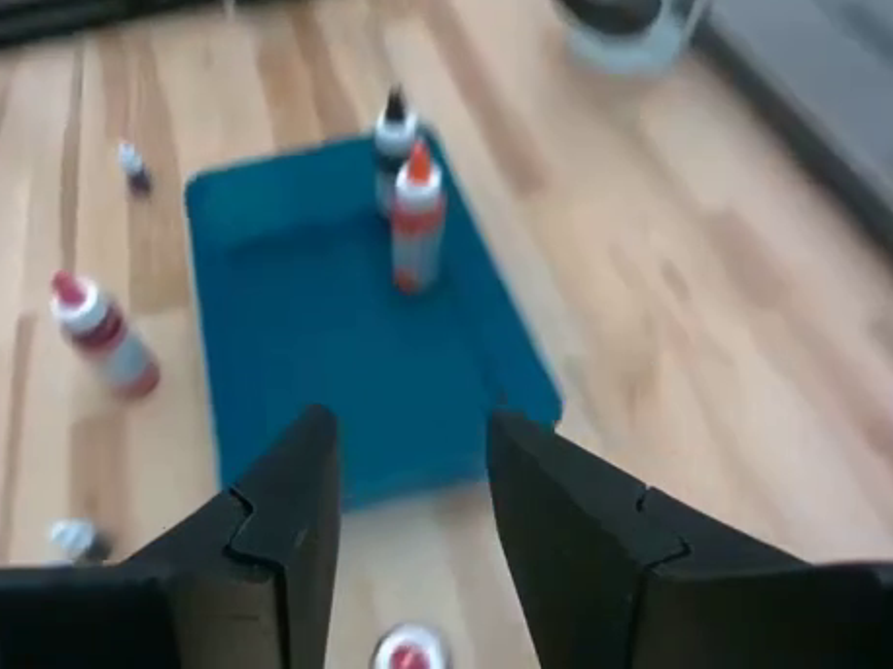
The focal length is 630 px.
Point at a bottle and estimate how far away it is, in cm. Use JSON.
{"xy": [86, 312], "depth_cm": 36.2}
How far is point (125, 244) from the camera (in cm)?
51.7
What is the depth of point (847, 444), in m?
0.379
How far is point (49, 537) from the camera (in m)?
0.388
